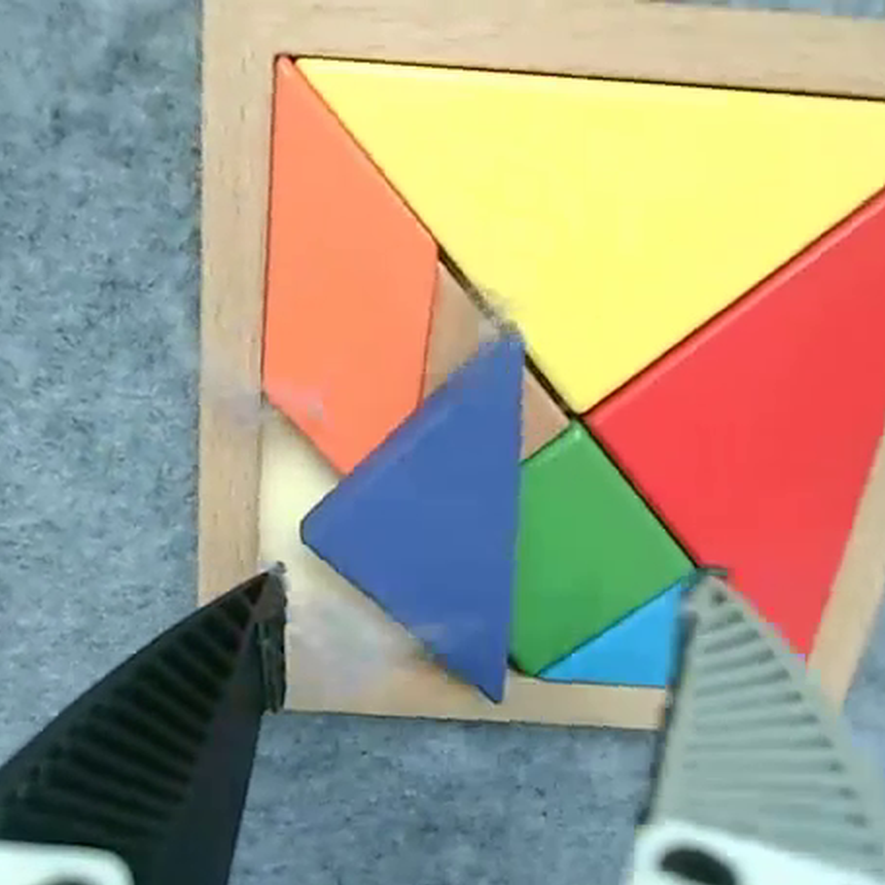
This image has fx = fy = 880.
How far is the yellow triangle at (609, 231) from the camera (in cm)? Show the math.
Actual size ≈ 4.6 cm
Edges: (597, 401), (621, 83)
Size in the image = √((621 − 597)² + (401 − 83)²) = 319 px
Depth = focal length × actual size ÷ size in the image = 880 × 4.6 ÷ 319 = 12.7 cm
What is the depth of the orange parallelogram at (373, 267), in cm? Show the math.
Actual size ≈ 2.6 cm
Edges: (268, 263), (443, 271)
Size in the image = √((443 − 268)² + (271 − 263)²) = 175 px
Depth = focal length × actual size ÷ size in the image = 880 × 2.6 ÷ 175 = 13.1 cm
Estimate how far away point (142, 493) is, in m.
0.154
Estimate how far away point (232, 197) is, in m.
0.129
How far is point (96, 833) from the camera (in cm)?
8.4
